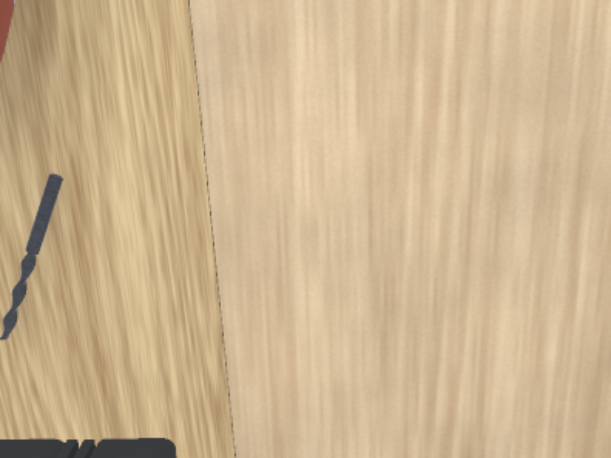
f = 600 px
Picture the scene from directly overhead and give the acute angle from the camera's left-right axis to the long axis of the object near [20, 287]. ~66°
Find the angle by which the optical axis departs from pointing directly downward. ~13°
